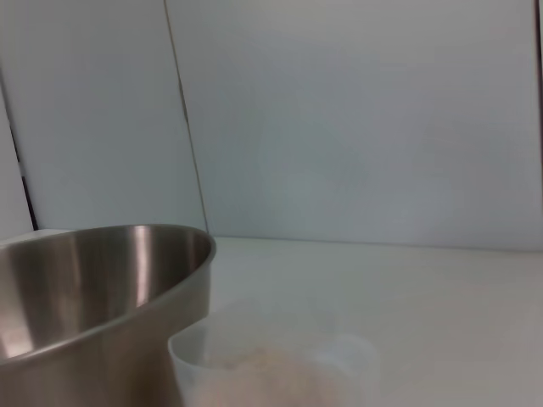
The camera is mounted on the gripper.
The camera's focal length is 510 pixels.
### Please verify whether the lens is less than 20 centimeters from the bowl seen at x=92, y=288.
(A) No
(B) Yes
A

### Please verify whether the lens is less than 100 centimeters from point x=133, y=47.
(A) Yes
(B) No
A

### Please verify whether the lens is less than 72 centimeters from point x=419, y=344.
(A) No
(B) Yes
B

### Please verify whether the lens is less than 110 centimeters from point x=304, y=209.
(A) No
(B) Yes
B

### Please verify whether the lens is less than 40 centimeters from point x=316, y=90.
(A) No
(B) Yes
A

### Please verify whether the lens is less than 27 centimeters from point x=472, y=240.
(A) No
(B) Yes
A

